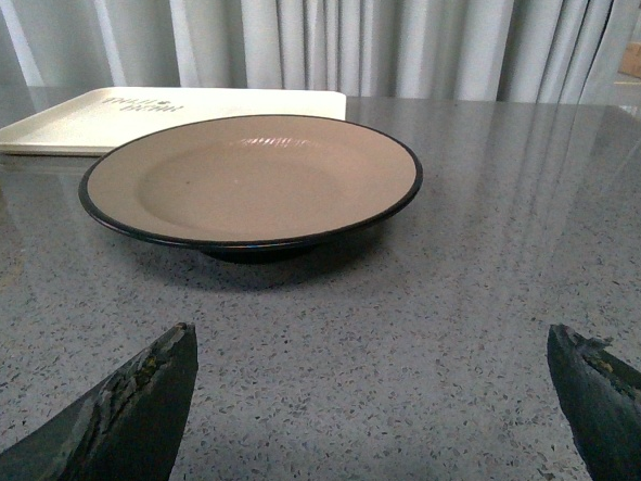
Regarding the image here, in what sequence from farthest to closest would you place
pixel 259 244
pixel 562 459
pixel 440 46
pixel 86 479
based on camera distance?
pixel 440 46 → pixel 259 244 → pixel 562 459 → pixel 86 479

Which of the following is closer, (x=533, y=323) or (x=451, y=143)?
(x=533, y=323)

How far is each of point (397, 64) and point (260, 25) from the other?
22.2 centimetres

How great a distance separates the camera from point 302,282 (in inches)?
10.34

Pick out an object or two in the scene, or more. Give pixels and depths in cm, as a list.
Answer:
- tray (143,115): 57.8 cm
- plate (253,180): 35.0 cm
- table (470,332): 22.4 cm

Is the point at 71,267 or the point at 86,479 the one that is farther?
the point at 71,267

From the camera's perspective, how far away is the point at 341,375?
0.200m

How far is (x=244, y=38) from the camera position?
68.3cm

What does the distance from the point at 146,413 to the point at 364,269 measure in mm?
206

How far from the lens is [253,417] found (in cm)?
18.1

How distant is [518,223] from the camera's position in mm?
330

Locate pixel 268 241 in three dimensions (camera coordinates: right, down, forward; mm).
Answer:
(-26, 1, 221)

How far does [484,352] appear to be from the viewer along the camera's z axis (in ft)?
0.696

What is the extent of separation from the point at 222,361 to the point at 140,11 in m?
0.673

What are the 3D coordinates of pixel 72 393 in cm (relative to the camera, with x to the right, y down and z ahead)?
(-11.0, 6.8, 19.2)

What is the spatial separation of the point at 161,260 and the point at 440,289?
17.9 centimetres

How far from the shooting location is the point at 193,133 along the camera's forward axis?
0.361m

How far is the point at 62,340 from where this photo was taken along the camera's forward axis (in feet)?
0.724
